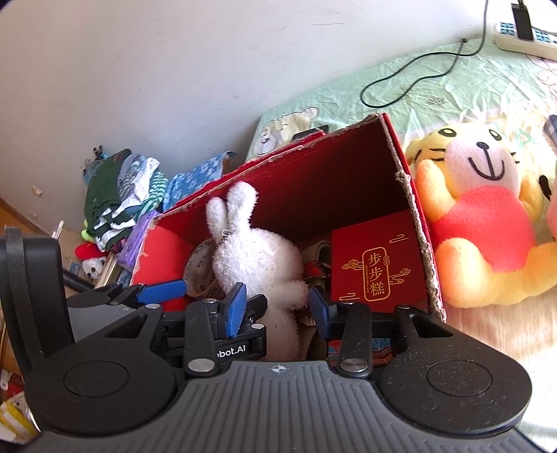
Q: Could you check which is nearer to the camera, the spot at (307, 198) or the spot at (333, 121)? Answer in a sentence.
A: Looking at the spot at (307, 198) and the spot at (333, 121), the camera sits closer to the spot at (307, 198).
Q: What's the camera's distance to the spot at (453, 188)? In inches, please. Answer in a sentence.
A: The distance from the camera to the spot at (453, 188) is 6.6 inches.
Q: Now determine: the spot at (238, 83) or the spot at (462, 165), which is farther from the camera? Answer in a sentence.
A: Between the spot at (238, 83) and the spot at (462, 165), the one lying at greater depth is the spot at (238, 83).
